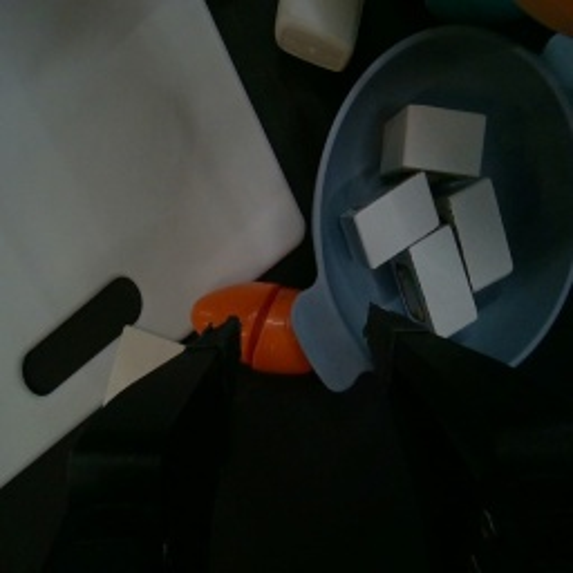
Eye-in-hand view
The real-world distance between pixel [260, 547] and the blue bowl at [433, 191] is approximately 174 mm.
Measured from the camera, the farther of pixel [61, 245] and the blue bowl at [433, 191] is pixel [61, 245].
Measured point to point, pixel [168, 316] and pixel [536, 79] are 189 mm apart.
